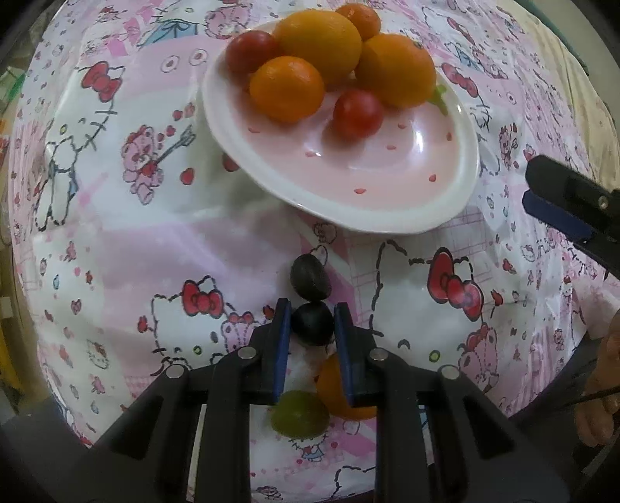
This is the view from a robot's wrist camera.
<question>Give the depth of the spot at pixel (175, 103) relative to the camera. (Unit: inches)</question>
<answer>4.5 inches</answer>
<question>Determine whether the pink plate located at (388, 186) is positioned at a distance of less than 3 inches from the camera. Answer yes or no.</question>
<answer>No</answer>
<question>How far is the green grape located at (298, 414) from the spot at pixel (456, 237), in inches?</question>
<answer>6.0 inches</answer>
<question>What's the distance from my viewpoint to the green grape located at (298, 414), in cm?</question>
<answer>9.9 centimeters</answer>
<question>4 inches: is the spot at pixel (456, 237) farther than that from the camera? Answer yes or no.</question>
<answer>Yes</answer>
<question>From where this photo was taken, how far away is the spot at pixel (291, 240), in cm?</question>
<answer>13.0 centimeters</answer>
